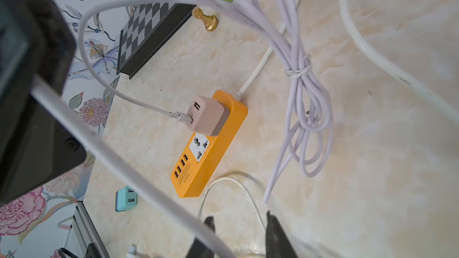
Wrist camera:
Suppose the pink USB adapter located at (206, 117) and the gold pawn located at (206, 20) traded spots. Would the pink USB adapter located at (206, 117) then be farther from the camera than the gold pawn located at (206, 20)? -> Yes
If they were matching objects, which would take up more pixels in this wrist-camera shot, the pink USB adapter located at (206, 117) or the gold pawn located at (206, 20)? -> The pink USB adapter
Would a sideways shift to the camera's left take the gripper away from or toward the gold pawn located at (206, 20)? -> Toward
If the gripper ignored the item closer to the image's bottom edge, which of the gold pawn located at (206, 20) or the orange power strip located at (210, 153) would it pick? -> The gold pawn
